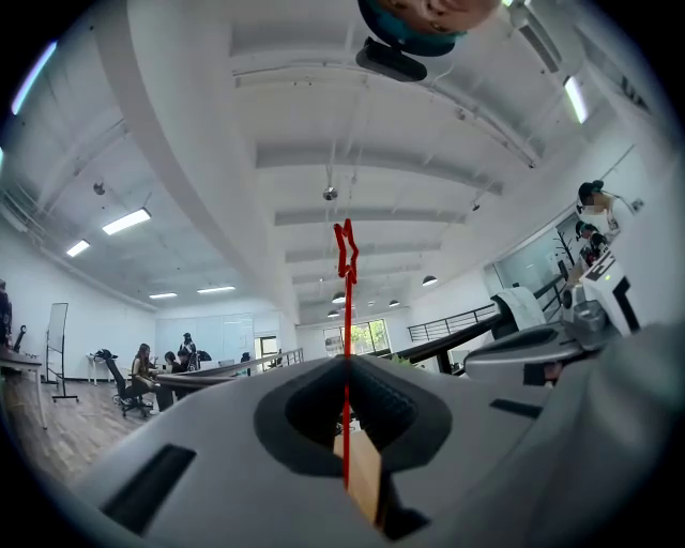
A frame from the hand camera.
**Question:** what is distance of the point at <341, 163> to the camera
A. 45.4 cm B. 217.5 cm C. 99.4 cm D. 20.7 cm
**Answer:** B

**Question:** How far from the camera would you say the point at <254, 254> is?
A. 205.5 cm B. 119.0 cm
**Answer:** A

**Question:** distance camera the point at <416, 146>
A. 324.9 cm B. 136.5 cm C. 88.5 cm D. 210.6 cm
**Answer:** D

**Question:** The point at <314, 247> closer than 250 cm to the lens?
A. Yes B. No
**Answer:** B

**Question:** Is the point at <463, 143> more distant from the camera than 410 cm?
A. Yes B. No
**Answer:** B

